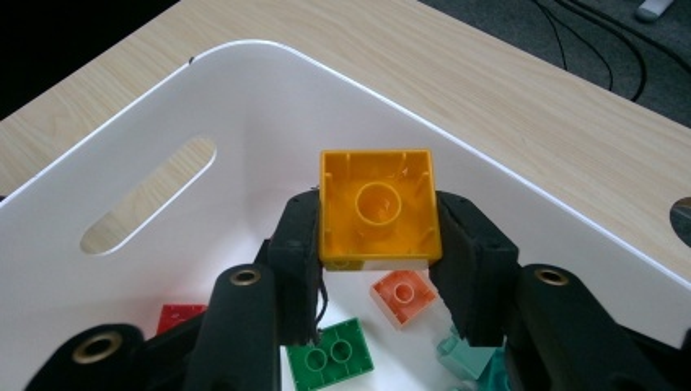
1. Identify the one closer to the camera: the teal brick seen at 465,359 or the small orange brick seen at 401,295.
teal brick
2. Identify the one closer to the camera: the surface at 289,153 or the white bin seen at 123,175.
white bin seen at 123,175
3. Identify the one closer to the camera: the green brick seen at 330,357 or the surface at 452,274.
surface at 452,274
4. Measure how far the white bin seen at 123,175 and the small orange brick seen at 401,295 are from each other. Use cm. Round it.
17
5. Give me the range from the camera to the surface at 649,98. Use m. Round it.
1.11
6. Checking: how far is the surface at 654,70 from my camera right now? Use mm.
1159
